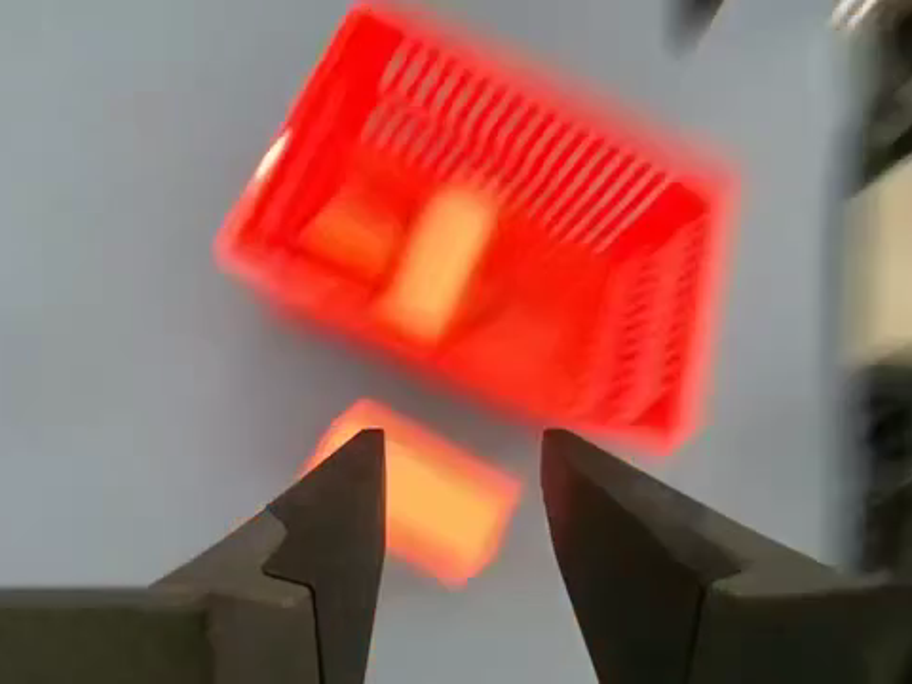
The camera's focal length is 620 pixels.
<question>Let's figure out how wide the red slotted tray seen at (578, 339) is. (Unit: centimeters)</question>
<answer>11.9 centimeters wide.</answer>
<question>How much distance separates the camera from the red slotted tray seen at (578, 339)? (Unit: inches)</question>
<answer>10.8 inches from the camera.</answer>
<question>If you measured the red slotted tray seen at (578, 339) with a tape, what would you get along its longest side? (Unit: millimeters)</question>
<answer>169 millimeters.</answer>
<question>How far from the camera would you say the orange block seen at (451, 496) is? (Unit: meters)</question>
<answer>Maybe 0.221 meters.</answer>
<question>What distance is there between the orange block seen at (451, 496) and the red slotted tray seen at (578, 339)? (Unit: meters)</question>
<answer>Around 0.098 meters, point to point.</answer>
